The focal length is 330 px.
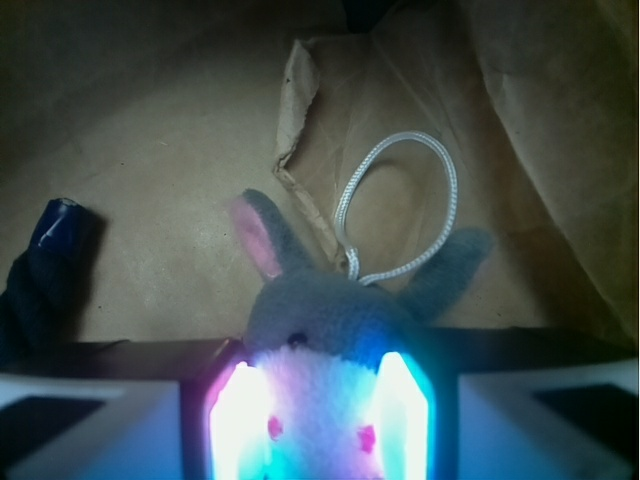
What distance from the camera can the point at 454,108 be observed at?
9.2 cm

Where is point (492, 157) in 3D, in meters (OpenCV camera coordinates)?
(0.054, -0.025, 0.092)

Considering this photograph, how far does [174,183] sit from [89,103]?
3.4 cm

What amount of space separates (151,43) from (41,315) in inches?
3.10

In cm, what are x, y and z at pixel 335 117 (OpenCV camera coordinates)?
(0.9, -3.6, 9.2)

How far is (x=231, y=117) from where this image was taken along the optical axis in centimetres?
9.7

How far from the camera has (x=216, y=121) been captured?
3.81 inches

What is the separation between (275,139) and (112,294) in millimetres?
64

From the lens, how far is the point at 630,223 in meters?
0.05

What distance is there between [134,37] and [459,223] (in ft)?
0.35

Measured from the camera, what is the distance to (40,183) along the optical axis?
0.294 ft

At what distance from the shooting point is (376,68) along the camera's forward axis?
0.318 ft

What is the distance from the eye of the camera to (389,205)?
3.68 inches

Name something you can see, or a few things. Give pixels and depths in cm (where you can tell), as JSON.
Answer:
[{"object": "navy rope", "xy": [45, 271]}, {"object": "gray animal", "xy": [320, 331]}, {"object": "pink-lined ear", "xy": [258, 239], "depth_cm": 9.2}]

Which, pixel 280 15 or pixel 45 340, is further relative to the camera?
pixel 280 15

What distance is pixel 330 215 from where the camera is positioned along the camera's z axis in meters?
0.09
